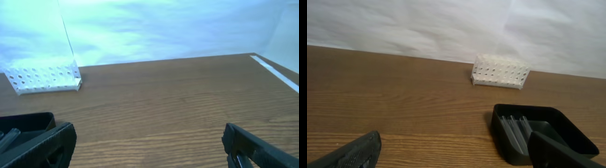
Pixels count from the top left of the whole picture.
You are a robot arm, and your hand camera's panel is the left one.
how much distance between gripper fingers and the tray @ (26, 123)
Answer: 0.340 m
